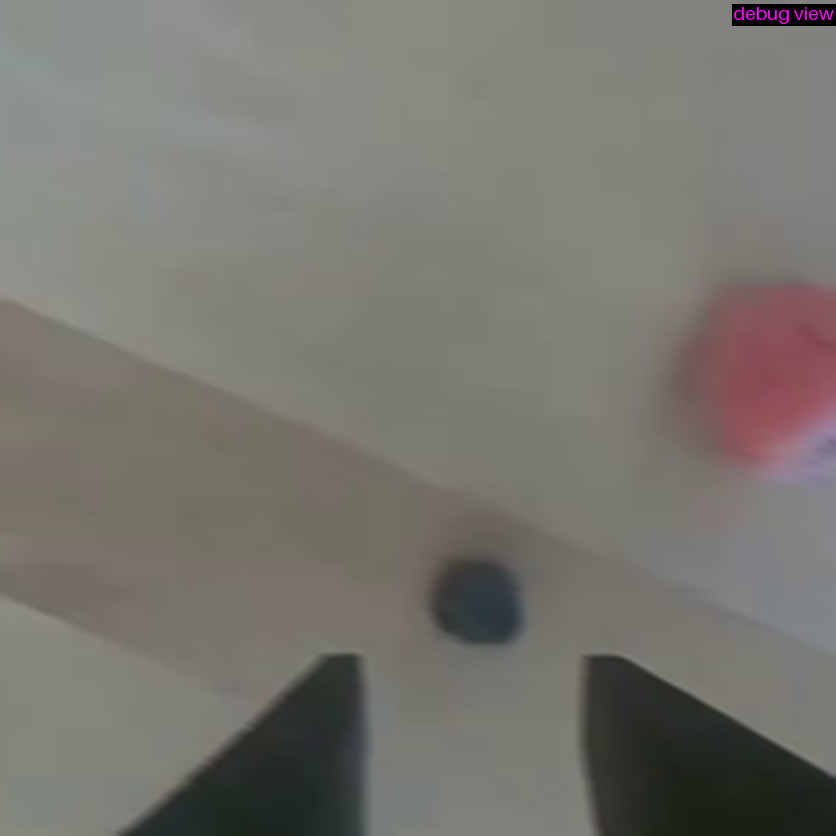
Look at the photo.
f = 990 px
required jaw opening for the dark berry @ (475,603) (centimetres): 1.5
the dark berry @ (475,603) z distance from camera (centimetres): 17.0
